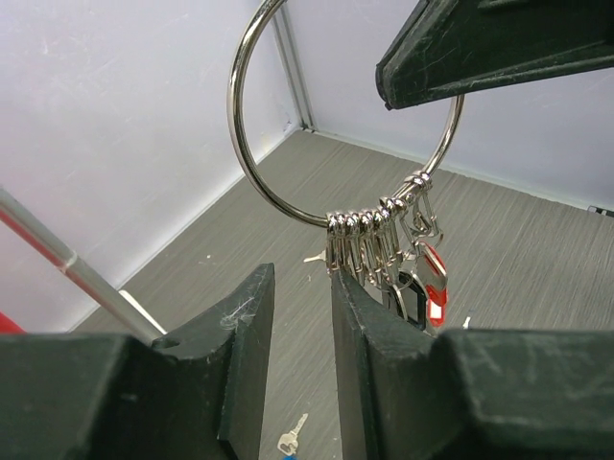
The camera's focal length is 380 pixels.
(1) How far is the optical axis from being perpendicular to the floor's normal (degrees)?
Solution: about 46°
